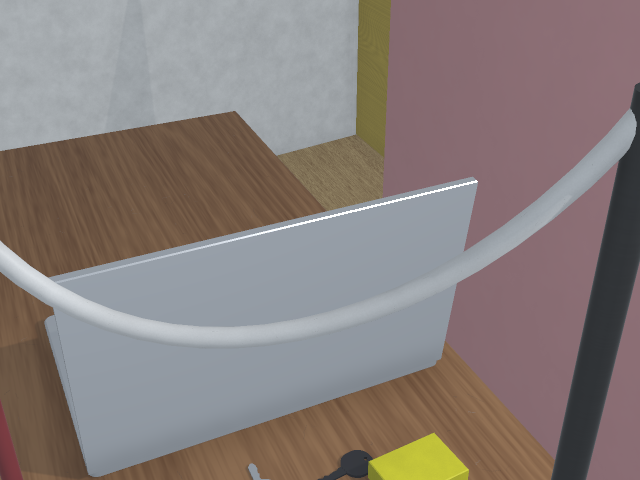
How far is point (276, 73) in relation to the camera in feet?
10.099

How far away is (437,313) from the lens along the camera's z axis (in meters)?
0.751

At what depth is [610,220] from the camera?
0.376m

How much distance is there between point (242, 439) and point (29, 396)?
21.5 cm

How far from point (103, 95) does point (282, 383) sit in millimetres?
2244

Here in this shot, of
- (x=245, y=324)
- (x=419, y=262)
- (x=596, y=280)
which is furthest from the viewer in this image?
(x=419, y=262)

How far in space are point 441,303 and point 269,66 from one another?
2430 mm

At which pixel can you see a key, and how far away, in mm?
(351, 465), 689 mm

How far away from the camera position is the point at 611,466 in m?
1.109

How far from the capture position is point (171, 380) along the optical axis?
0.649 m

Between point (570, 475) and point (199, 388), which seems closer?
point (570, 475)

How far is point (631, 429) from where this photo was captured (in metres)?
1.053

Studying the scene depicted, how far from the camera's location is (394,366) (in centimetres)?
77.2

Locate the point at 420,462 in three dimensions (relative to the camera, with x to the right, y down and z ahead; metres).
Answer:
(0.083, 0.185, 0.669)

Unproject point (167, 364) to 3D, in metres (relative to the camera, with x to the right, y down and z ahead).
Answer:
(-0.120, 0.098, 0.636)

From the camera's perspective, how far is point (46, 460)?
2.293 ft

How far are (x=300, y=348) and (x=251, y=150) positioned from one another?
0.585 meters

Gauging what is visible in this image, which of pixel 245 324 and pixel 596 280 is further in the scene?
pixel 245 324
